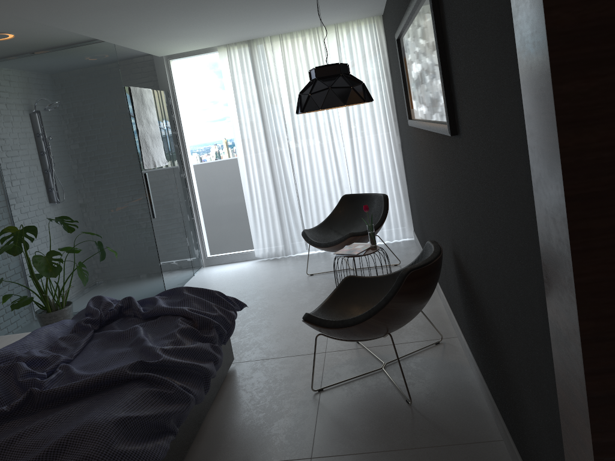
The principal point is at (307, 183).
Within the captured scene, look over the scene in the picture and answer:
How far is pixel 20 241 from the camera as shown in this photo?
4.65 m

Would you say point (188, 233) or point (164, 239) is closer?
point (164, 239)

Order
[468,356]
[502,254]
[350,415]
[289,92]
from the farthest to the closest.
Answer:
[289,92] > [468,356] > [350,415] > [502,254]

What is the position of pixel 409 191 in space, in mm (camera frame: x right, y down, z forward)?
(1093, 85, 5661)

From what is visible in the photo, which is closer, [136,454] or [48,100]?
[136,454]

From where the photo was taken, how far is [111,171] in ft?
16.5

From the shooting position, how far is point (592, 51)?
1.79 ft

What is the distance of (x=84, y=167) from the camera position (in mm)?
5063

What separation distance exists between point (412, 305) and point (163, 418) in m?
1.31

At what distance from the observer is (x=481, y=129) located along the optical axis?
1.85 metres

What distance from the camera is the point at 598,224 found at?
0.57 m

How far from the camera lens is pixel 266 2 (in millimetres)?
4212

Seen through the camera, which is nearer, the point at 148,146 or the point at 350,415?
the point at 350,415

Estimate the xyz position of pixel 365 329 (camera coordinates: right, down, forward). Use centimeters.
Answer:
(30, 76, 275)

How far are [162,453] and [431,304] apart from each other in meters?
2.46

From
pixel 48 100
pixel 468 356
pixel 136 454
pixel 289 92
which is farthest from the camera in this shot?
pixel 289 92

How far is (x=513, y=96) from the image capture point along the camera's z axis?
1421 millimetres

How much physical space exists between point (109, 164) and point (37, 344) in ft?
8.14

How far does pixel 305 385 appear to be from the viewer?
3080 millimetres

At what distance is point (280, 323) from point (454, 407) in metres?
1.76

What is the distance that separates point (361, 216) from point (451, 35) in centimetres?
339

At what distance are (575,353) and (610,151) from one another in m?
0.23

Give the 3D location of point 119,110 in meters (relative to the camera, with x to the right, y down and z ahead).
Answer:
(-1.76, -0.68, 4.96)
